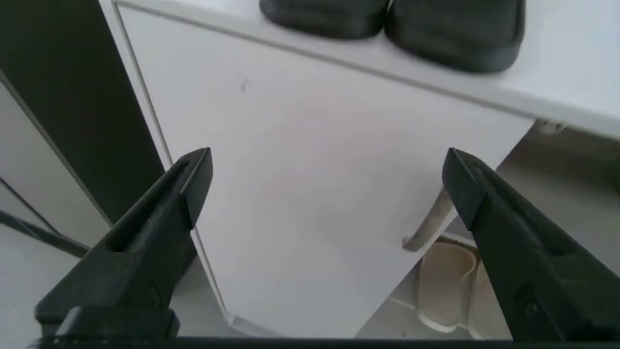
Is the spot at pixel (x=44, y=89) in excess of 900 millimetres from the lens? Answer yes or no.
no
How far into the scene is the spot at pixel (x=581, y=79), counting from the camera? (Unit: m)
0.192
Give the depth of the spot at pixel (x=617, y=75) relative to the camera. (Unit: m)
0.197
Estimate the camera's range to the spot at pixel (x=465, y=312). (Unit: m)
0.527
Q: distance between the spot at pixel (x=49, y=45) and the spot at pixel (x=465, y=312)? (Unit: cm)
73.1
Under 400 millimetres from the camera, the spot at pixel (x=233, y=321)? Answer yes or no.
no
